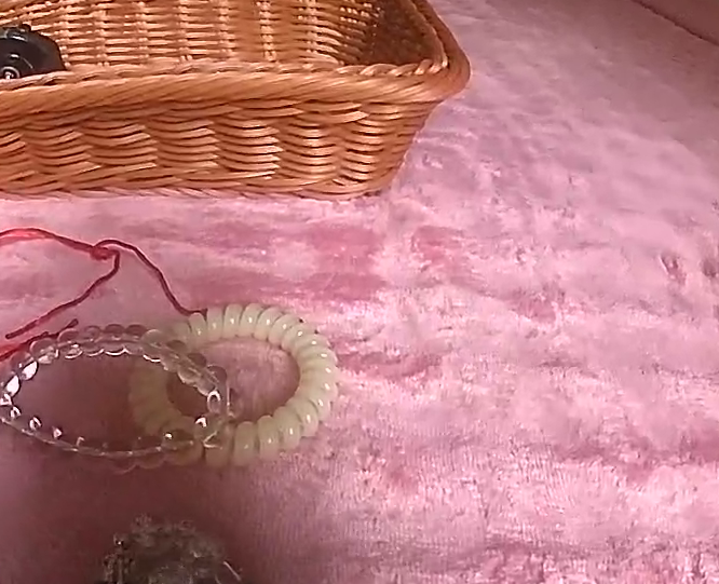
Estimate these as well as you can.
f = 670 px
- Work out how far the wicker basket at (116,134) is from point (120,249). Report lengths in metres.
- ~0.044 m
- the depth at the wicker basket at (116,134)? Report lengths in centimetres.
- Estimated at 22.5 cm.
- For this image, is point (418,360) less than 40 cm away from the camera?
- yes
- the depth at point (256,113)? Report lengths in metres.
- Close to 0.217 m.
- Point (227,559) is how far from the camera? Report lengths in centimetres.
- Maybe 12.8 cm.
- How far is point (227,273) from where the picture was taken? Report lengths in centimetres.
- 21.2 cm or so.
